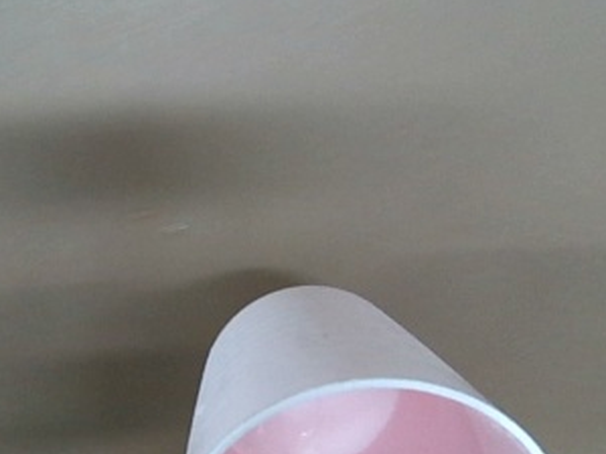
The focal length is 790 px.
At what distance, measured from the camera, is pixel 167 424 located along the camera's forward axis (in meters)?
0.256

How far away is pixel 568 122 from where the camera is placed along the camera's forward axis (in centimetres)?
25.8

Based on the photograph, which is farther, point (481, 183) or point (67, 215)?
point (481, 183)

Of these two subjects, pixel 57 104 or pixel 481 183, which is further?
pixel 481 183

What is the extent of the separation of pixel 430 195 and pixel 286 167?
48 millimetres

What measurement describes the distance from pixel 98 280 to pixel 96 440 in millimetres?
55

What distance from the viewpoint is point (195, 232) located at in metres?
0.242

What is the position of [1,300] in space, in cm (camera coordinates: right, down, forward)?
(-9.4, 2.3, 23.6)

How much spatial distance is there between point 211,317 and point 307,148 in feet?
0.201

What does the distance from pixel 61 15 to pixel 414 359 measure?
13.9cm

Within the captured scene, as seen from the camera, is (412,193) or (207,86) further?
(412,193)

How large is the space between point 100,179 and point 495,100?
12.5cm

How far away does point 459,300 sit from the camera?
10.46 inches

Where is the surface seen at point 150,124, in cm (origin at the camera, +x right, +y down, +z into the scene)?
(-4.6, -3.1, 23.2)

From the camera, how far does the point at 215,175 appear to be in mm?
240

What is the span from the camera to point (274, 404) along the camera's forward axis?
13.9 centimetres

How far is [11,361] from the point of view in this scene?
24.1 cm

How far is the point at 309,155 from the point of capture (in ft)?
0.800

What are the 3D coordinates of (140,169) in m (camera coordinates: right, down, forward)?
(-0.049, -0.017, 0.235)

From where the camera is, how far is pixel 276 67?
0.236m

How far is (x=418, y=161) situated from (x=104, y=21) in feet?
0.344
